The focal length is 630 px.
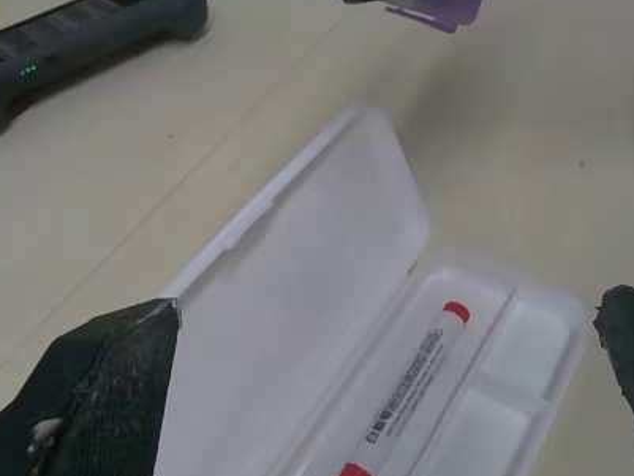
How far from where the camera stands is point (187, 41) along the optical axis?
0.52 m

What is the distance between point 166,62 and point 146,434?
45.6 cm

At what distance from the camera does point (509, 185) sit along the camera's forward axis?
14.69 inches

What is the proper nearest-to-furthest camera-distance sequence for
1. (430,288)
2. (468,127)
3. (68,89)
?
1. (430,288)
2. (468,127)
3. (68,89)

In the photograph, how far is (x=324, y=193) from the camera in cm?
27.1

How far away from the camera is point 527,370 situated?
0.29m

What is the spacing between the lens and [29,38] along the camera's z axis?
0.48 m

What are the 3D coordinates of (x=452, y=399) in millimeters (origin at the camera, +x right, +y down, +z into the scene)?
(63, 75, 285)

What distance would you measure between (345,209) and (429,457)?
115mm

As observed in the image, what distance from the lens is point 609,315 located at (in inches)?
3.92

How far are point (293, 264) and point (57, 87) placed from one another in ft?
1.05

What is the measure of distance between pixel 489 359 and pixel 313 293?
94 millimetres

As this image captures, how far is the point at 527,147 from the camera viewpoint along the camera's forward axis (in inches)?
15.53

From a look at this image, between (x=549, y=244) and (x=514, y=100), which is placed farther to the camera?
(x=514, y=100)

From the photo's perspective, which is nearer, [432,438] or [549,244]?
[432,438]

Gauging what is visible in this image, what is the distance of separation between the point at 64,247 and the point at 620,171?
33.5cm

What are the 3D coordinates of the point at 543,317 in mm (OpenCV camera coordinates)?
(113, 40, 309)

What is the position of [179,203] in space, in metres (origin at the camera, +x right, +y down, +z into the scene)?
(-0.084, -0.021, 0.391)

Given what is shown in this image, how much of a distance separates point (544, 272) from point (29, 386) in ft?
0.99

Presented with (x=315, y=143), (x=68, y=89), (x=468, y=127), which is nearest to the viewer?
(x=315, y=143)

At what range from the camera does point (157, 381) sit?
0.09 m

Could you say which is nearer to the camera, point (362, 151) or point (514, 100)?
point (362, 151)

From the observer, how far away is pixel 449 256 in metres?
0.34
